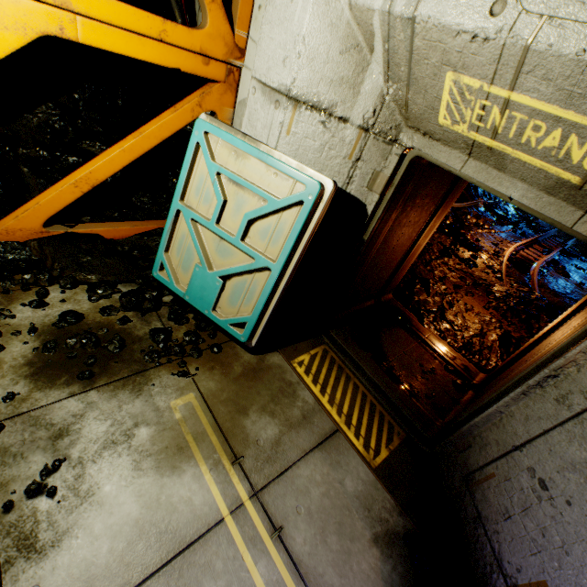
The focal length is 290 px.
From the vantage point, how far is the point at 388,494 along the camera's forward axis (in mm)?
2764

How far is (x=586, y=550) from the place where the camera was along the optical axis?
5.94 ft

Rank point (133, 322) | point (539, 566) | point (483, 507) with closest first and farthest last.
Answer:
point (539, 566)
point (483, 507)
point (133, 322)

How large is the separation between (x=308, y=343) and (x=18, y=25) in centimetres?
405

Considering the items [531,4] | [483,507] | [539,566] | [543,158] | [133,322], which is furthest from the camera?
[133,322]

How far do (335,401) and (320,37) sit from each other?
3.45m

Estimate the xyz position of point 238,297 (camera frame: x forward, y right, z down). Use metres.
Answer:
(3.25, -0.60, 0.05)

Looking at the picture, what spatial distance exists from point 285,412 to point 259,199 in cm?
219

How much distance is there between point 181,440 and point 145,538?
67cm

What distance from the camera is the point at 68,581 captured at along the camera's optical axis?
1777 millimetres

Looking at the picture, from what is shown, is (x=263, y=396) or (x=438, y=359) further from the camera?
(x=438, y=359)

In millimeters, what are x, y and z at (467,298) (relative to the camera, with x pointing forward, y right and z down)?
(6004, 3555, 103)

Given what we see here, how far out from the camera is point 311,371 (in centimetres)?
352

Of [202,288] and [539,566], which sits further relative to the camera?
[202,288]

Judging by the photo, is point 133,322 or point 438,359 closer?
point 133,322

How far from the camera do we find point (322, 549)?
2.29 metres

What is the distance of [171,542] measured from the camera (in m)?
2.05

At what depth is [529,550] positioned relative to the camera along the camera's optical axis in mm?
2094

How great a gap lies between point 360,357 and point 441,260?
452cm

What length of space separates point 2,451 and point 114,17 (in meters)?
3.79

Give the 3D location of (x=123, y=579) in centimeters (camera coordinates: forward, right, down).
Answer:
(185, -108, 181)

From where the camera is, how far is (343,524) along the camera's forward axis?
8.09 ft

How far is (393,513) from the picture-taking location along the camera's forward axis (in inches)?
105
